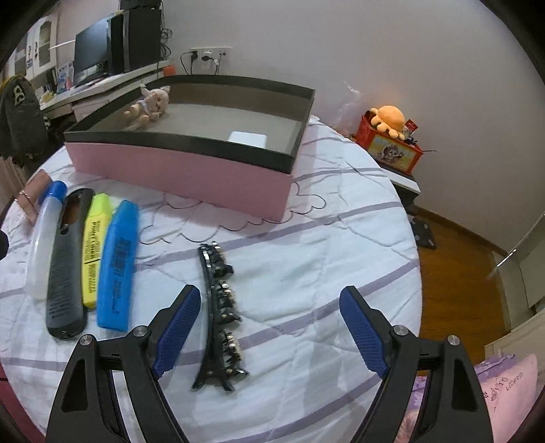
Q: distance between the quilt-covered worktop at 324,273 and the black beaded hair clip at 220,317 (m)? 0.075
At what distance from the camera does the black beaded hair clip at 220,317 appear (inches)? 4.2
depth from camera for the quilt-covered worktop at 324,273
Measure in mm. 139
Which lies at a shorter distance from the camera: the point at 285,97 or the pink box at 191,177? pink box at 191,177
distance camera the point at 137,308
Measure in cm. 10.7
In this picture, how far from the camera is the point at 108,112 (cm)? 19.5
